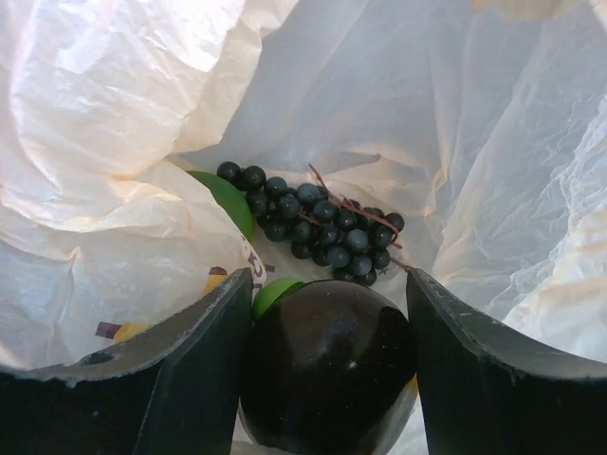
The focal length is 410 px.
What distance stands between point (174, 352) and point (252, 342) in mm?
51

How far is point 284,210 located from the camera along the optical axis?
0.330 m

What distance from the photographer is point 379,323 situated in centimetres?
12.4

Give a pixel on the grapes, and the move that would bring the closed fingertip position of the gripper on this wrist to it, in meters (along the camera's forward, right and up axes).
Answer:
[319,225], offset (0.191, 0.003, 0.021)

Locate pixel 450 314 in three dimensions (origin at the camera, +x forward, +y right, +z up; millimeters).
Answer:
(97, 36, -21)

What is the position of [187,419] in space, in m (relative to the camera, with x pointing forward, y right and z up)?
(0.080, -0.022, -0.037)

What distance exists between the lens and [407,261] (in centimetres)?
37.0

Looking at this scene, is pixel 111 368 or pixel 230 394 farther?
pixel 230 394

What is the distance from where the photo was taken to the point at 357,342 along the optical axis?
0.386 feet

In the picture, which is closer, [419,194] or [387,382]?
[387,382]

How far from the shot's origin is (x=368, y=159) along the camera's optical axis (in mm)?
364

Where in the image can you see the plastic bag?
(535, 171)

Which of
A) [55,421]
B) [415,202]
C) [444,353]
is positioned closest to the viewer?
[55,421]

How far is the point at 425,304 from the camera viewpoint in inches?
4.44

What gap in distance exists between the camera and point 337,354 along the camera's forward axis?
0.115m

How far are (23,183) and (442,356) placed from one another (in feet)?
0.410

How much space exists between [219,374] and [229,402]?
14 millimetres

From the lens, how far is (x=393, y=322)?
12.8cm

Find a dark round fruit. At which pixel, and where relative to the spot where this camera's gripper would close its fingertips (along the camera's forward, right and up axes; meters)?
[326,380], offset (-0.036, -0.004, -0.023)

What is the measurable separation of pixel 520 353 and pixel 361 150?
0.987ft
